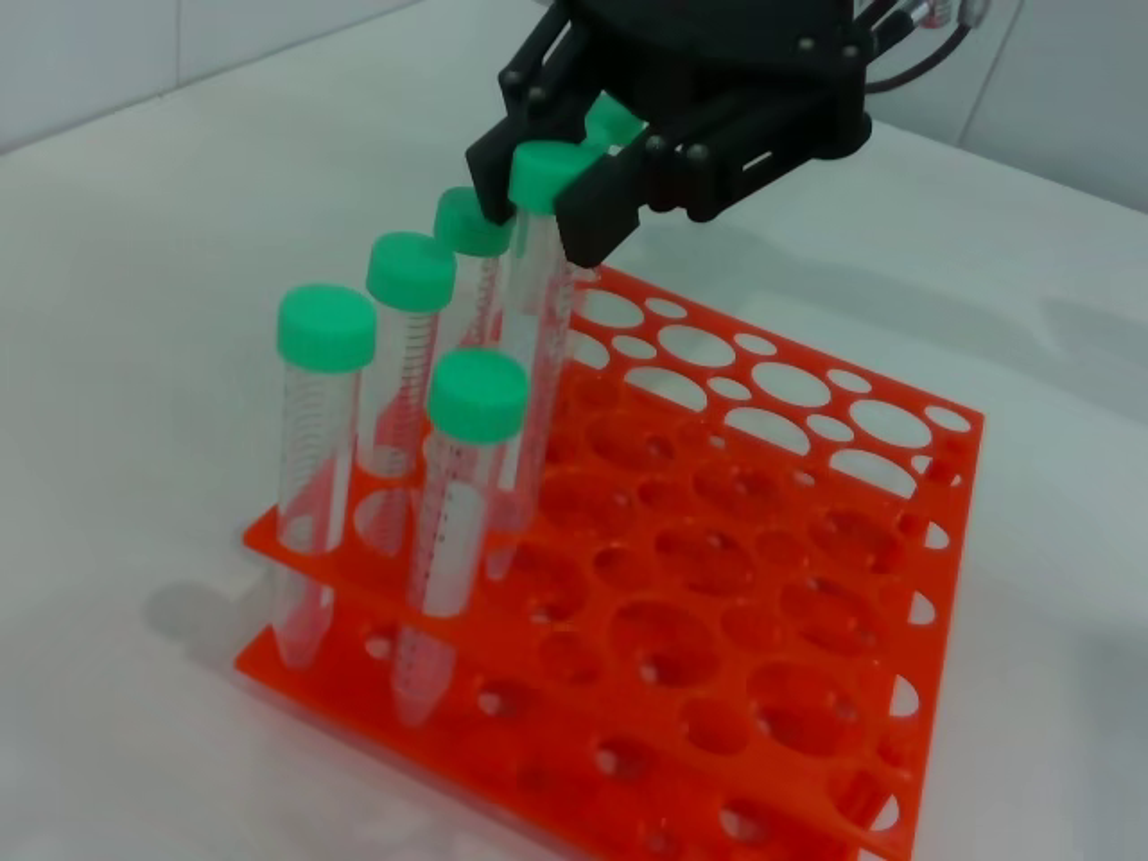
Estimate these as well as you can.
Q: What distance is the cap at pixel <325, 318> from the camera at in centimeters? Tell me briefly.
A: 22.9 cm, roughly.
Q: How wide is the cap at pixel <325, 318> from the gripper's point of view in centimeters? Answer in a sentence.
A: It's about 2.0 cm across.
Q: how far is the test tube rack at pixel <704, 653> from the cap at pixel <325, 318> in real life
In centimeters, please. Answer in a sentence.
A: That's roughly 12.3 cm.
